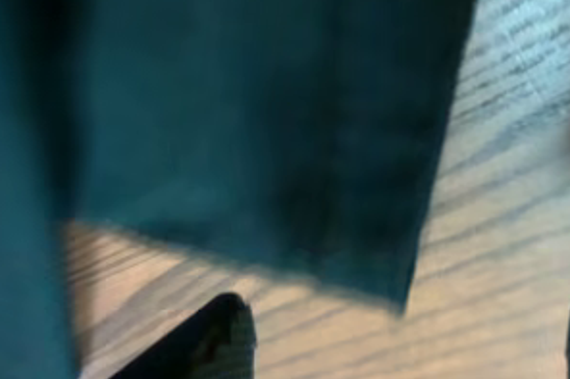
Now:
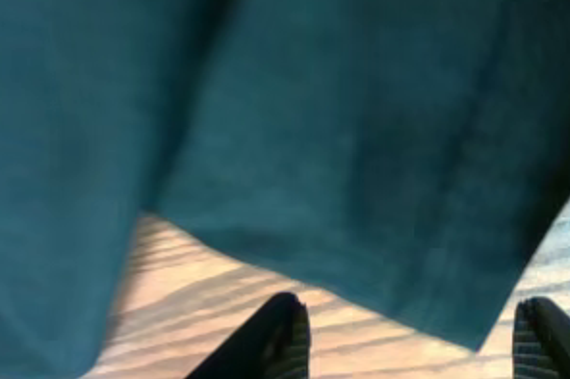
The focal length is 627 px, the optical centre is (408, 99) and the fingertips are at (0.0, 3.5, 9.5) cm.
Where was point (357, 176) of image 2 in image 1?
[250, 150]
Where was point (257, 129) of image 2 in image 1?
[147, 119]
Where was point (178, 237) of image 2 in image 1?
[112, 243]
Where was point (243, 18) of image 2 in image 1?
[98, 5]
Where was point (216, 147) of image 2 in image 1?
[113, 143]
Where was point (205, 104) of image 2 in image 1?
[96, 100]
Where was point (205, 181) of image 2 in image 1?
[111, 180]
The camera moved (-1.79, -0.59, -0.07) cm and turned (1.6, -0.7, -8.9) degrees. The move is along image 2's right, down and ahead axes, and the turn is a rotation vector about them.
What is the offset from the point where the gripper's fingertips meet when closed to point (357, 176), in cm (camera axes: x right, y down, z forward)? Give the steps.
Match in image 1: (250, 150)
Lens distortion: small
Without the rotation = (250, 150) rotated by (-1.6, 0.7, 8.9) degrees = (250, 143)
Disparity in x = 250 − 357 = -107 px
Pixels from centre = 250 − 408 = -158 px
Depth = (focal length × move right − pixels from centre × move ahead) / disparity = (627 × (-1.79) − (-158) × (-0.07)) / (-107) = (-1122.33 − 11.06) / (-107) = -1133.39 / (-107) = 10.6 cm
Right of the camera = (x − centre x) × depth / focal length = (357 − 408) × 10.6 / 627 = -0.9 cm
Down from the camera = (y − centre y) × depth / focal length = (176 − 99) × 10.6 / 627 = 1.3 cm
Offset = (right, down, depth) − fingertips = (-0.9, 1.3, 10.6) − (0.0, 3.5, 9.5) = (-0.9, -2.2, 1.1) cm
Between the fingers? no
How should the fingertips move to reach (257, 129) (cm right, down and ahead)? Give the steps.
Match in image 1: (147, 119)
Lens distortion: small
Without the rotation = (147, 119) rotated by (-1.6, 0.7, 8.9) degrees = (155, 96)
Disparity in x = 155 − 257 = -102 px
Pixels from centre = 155 − 408 = -253 px
Depth = (focal length × move right − pixels from centre × move ahead) / disparity = (627 × (-1.79) − (-253) × (-0.07)) / (-102) = (-1122.33 − 17.71) / (-102) = -1140.04 / (-102) = 11.2 cm
Right of the camera = (x − centre x) × depth / focal length = (257 − 408) × 11.2 / 627 = -2.7 cm
Down from the camera = (y − centre y) × depth / focal length = (129 − 99) × 11.2 / 627 = 0.5 cm
Offset = (right, down, depth) − fingertips = (-2.7, 0.5, 11.2) − (0.0, 3.5, 9.5) = (-2.7, -3.0, 1.7) cm
Between the fingers? no
